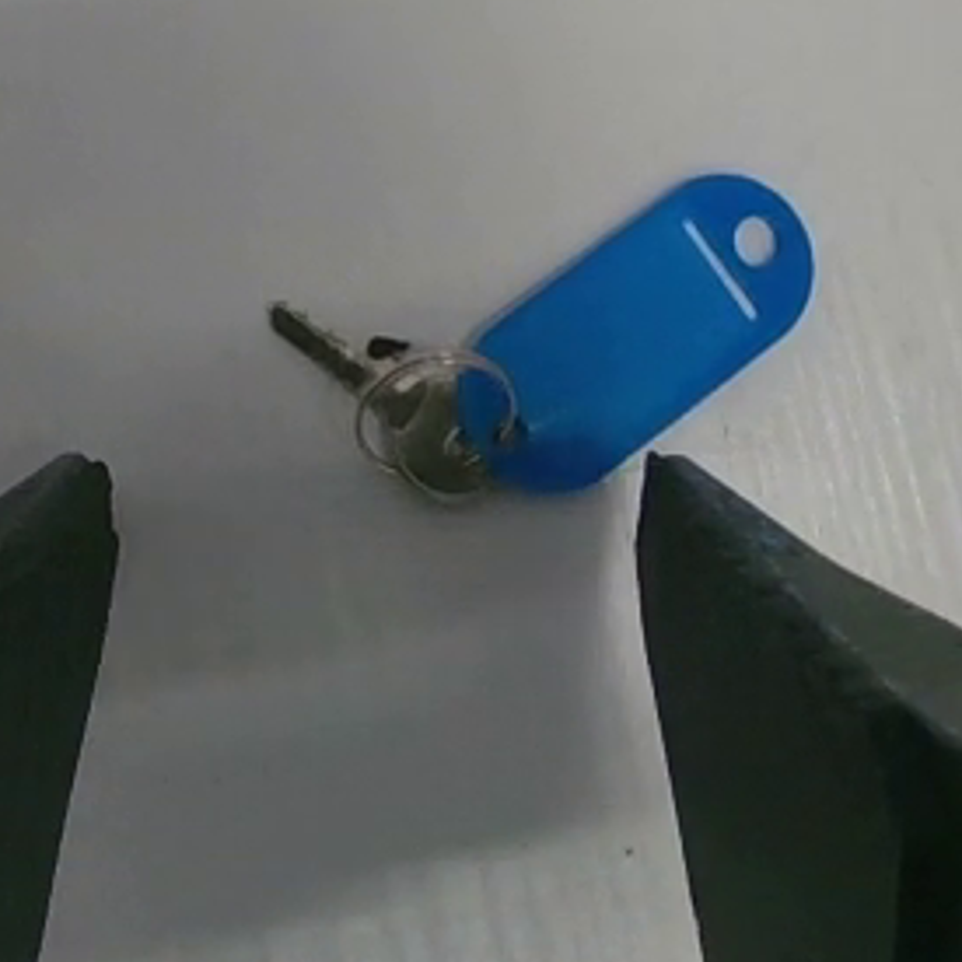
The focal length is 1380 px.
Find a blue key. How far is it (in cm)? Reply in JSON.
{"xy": [666, 309], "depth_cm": 15.8}
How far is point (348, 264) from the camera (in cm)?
15.6
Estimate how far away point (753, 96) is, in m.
0.165
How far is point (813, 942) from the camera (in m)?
0.091
